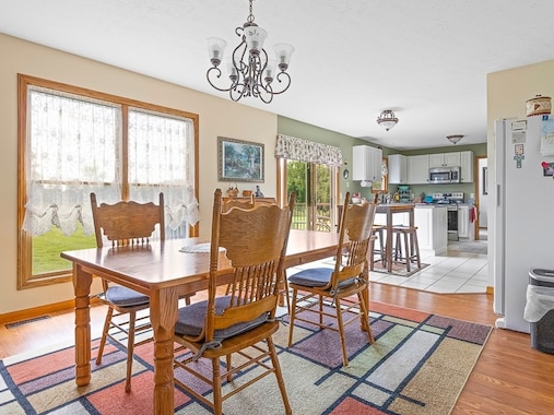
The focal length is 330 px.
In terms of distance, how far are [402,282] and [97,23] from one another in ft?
12.8

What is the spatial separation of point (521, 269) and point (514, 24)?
6.05ft

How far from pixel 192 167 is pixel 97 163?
1037mm

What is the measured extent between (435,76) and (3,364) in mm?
4331

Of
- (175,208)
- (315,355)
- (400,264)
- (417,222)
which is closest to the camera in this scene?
(315,355)

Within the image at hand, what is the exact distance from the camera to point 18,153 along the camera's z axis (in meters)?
2.93

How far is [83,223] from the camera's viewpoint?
3263 mm

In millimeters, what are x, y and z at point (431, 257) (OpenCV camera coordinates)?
(2649, 850, 5501)

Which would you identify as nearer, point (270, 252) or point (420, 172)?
point (270, 252)

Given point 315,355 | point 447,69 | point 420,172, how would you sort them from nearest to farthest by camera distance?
1. point 315,355
2. point 447,69
3. point 420,172

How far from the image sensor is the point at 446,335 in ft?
7.85

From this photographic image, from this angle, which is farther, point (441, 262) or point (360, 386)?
point (441, 262)

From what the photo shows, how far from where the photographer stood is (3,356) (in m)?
2.31

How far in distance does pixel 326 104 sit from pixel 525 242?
120 inches

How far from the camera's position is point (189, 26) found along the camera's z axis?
2555 millimetres

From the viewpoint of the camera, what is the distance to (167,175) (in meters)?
3.88

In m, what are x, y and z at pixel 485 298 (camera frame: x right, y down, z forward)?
(2.13, 0.93, 3.24)

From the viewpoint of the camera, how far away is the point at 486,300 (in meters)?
3.17

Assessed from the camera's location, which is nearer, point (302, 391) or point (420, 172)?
point (302, 391)

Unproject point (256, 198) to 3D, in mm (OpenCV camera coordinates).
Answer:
(-268, -129, 4519)

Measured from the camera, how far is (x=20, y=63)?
292 cm

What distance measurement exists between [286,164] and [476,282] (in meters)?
3.17

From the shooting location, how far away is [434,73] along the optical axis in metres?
3.35
